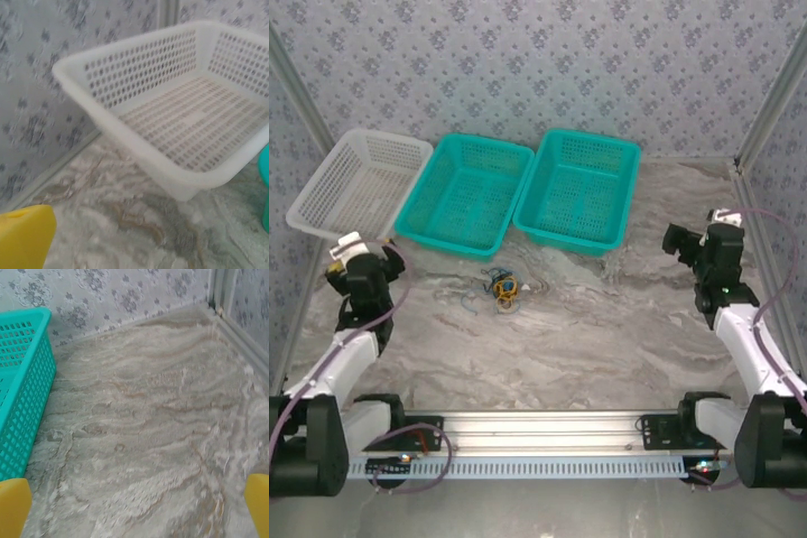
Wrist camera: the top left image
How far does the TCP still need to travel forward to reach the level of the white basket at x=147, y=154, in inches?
3.6 in
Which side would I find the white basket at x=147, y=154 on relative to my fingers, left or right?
left
